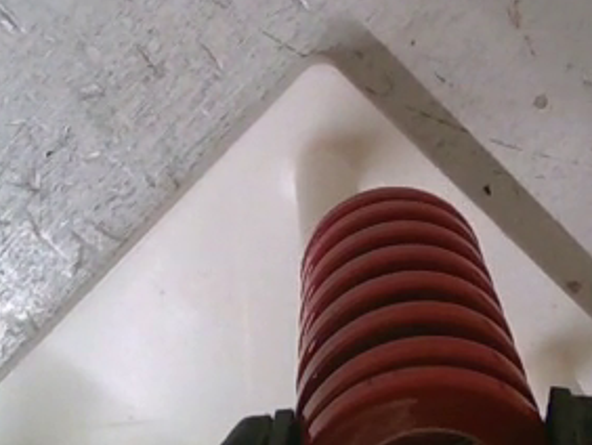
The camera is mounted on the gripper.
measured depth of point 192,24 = 0.194 m
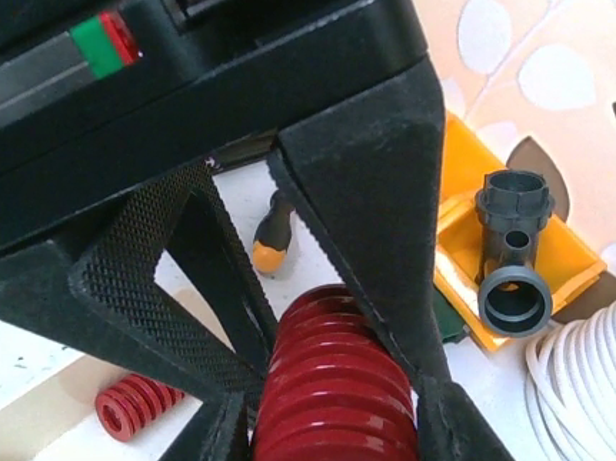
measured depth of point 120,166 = 0.072 m
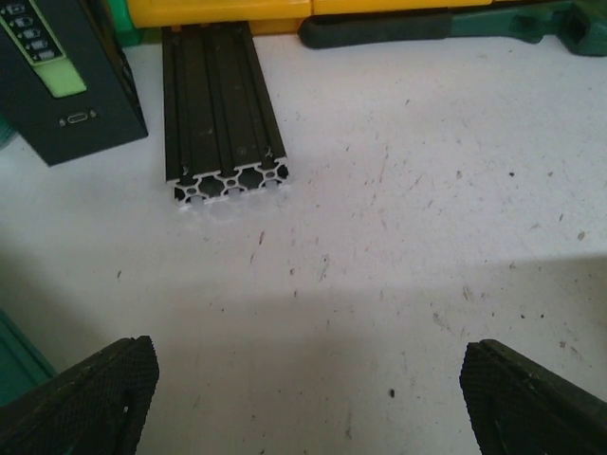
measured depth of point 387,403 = 0.136 m
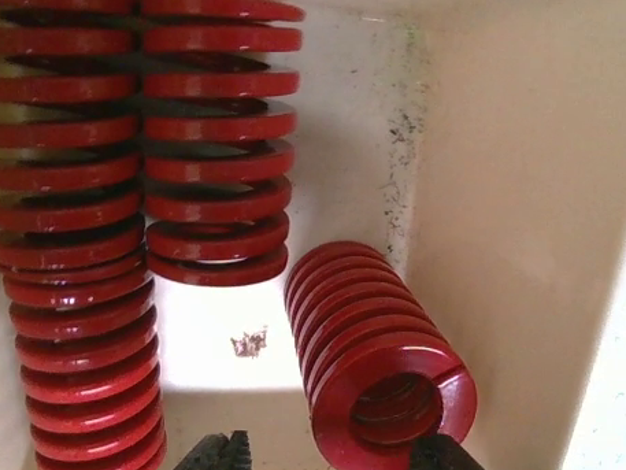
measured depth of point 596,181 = 0.071 m
